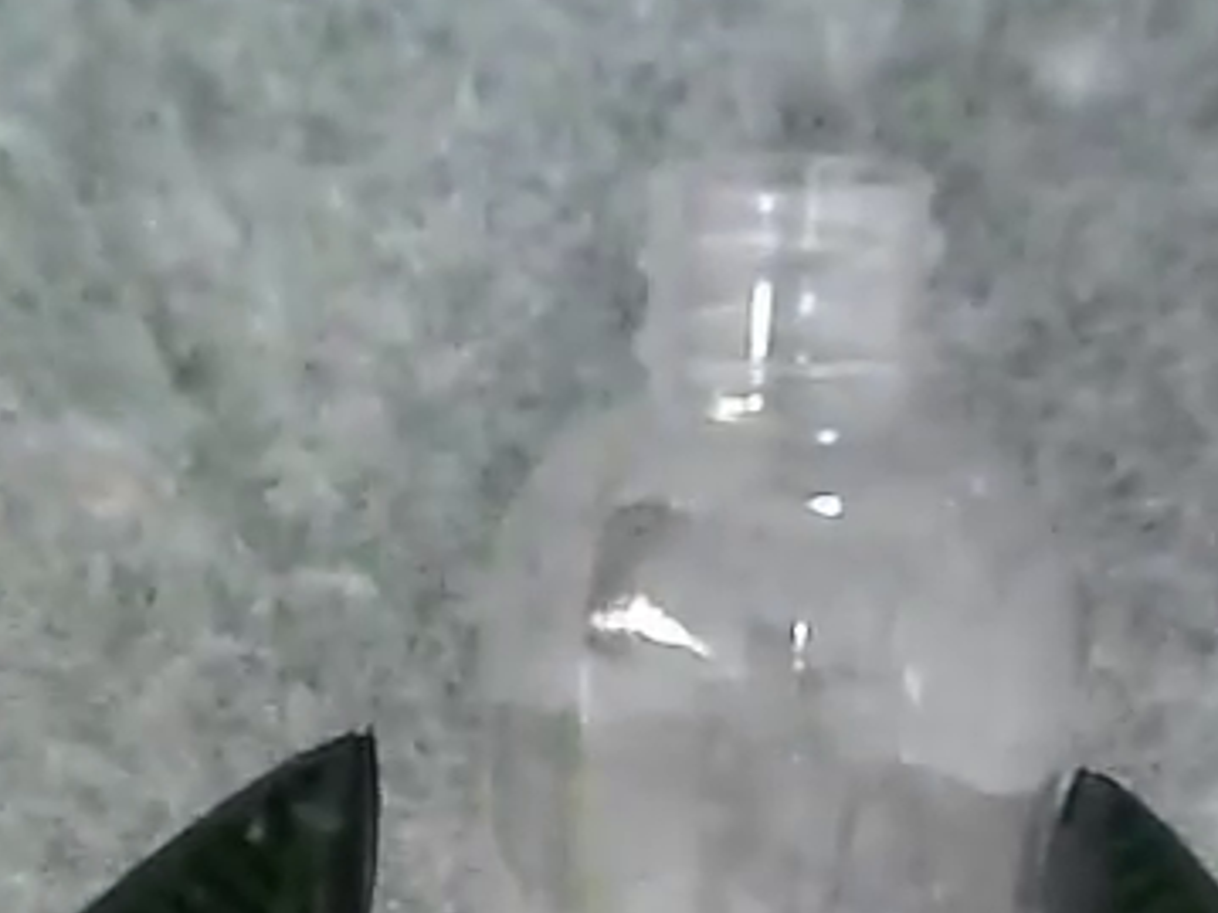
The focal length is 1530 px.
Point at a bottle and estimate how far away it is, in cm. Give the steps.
Location: (782, 632)
Edges: (486, 758), (1073, 758)
Size in the image = 1073 - 486 = 587 px
Real size ≈ 5.1 cm
Distance = focal length * real size / size in the image = 1530 * 5.1 / 587 = 13.3 cm
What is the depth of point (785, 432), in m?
0.119
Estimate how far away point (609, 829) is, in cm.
13.0
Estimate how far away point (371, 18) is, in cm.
11.6
